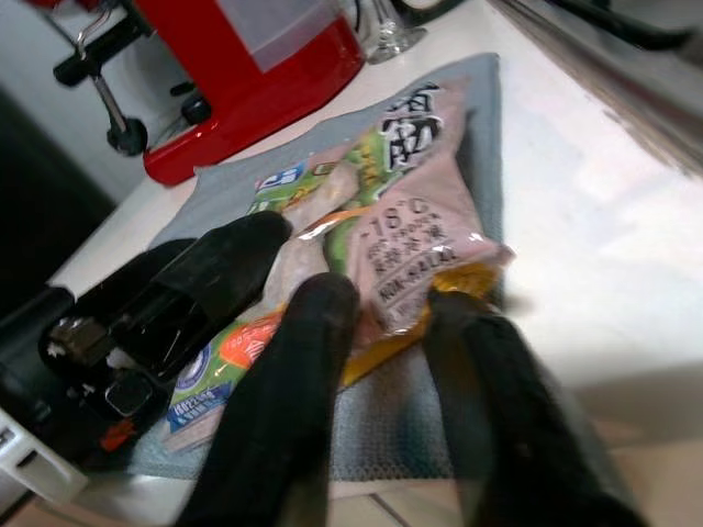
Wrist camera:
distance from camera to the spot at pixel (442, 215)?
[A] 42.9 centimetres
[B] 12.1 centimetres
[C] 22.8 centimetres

[B]

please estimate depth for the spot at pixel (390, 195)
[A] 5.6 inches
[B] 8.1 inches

[A]

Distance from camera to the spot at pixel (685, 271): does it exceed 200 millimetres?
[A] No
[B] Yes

[A]

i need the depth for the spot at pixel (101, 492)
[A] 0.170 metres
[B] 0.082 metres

[A]

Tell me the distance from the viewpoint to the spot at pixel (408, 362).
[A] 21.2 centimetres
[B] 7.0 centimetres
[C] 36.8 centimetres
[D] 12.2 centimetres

[D]

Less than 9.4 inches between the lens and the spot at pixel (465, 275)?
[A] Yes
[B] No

[A]

